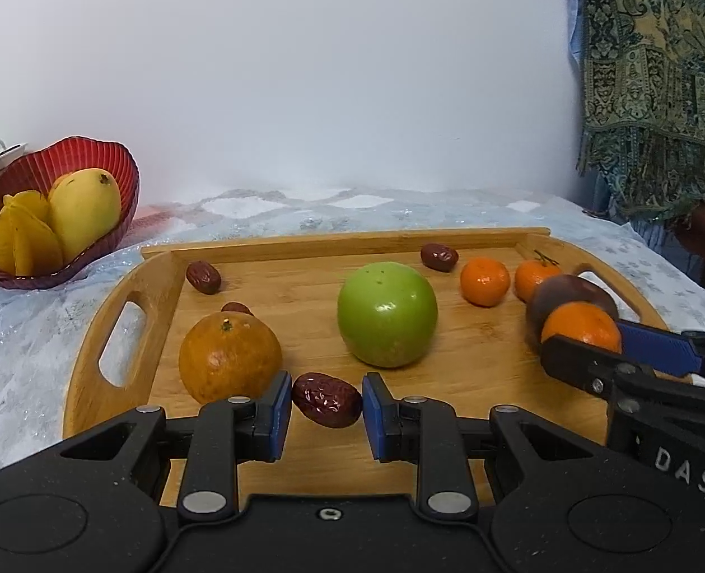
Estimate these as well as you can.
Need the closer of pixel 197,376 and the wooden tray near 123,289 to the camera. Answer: Pixel 197,376, it seems.
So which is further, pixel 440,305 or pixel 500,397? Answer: I think pixel 440,305.
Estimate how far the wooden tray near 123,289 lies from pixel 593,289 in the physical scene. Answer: Roughly 30.2 cm in a straight line.
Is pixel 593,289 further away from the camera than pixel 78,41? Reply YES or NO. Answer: NO.
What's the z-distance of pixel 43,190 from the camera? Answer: Close to 41.5 cm.
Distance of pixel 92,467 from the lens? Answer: Depth: 6.1 cm.
